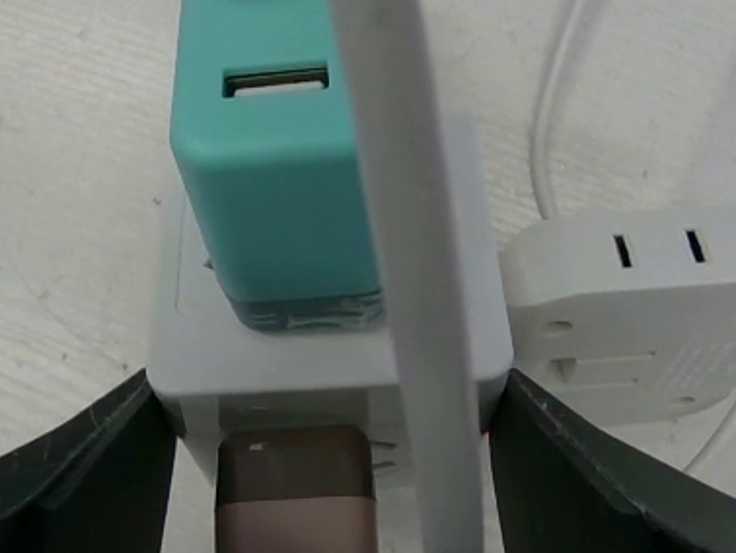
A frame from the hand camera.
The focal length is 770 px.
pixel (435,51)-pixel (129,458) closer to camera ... pixel (129,458)
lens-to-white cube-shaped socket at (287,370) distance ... 13.0 cm
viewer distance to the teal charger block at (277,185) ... 10.6 cm
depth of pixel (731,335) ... 15.0 cm
